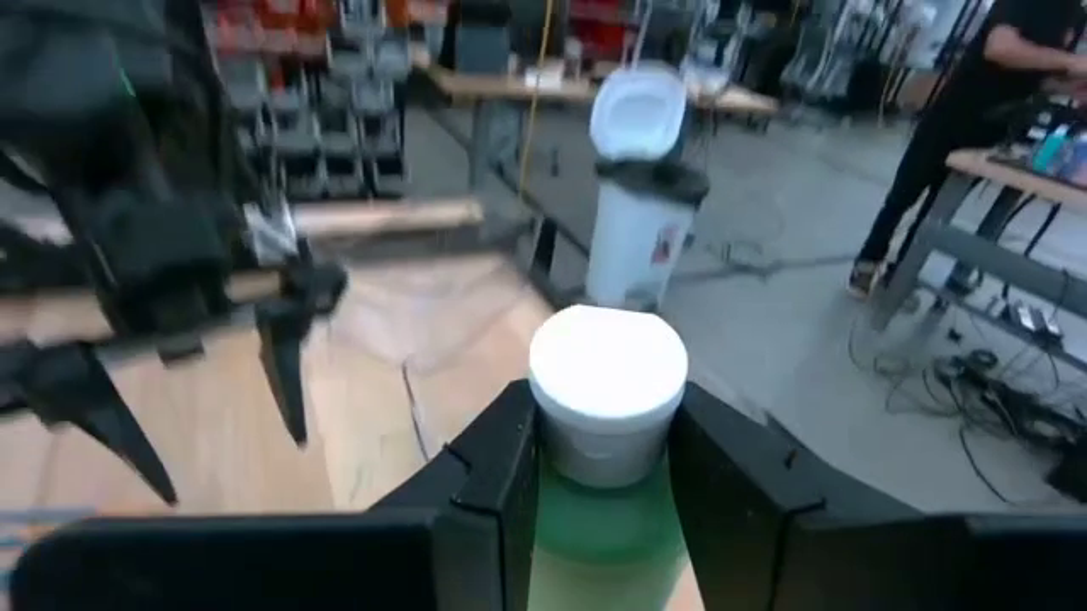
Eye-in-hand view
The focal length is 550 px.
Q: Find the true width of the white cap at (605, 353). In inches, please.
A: Close to 0.9 in.
